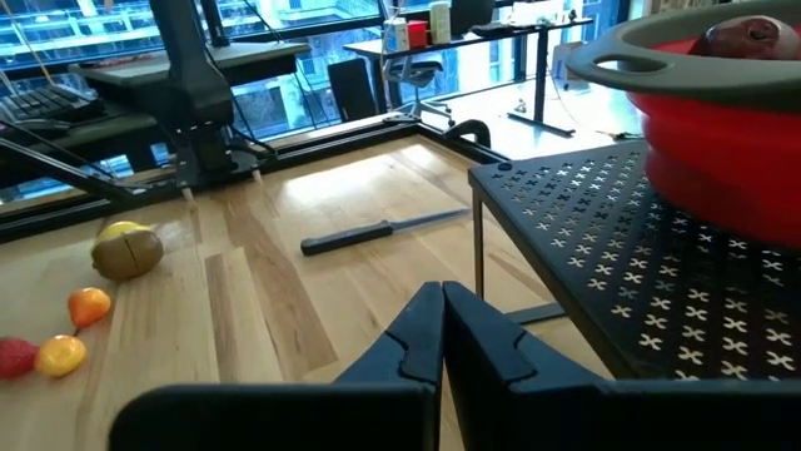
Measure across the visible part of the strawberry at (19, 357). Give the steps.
Real size ≈ 2.9 cm
Opposite edges: (19, 338), (19, 375)
Size in pixels = 375 − 338 = 37 px
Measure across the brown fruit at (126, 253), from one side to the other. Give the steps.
Real size ≈ 5.0 cm
Opposite edges: (120, 233), (134, 276)
Size in pixels = √((134 − 120)² + (276 − 233)²) = 45 px
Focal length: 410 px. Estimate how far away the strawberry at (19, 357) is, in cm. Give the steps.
Distance = focal length × real size ÷ size in pixels = 410 × 2.9 ÷ 37 = 32.1 cm
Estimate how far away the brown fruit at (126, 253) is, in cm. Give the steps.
Distance = focal length × real size ÷ size in pixels = 410 × 5.0 ÷ 45 = 45.6 cm
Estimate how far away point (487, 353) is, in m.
0.066
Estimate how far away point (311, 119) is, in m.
3.589
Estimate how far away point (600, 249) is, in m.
0.178
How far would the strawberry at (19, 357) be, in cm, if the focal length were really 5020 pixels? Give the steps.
Distance = focal length × real size ÷ size in pixels = 5020 × 2.9 ÷ 37 = 393.5 cm
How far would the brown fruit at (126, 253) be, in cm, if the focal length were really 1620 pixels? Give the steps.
Distance = focal length × real size ÷ size in pixels = 1620 × 5.0 ÷ 45 = 180.0 cm
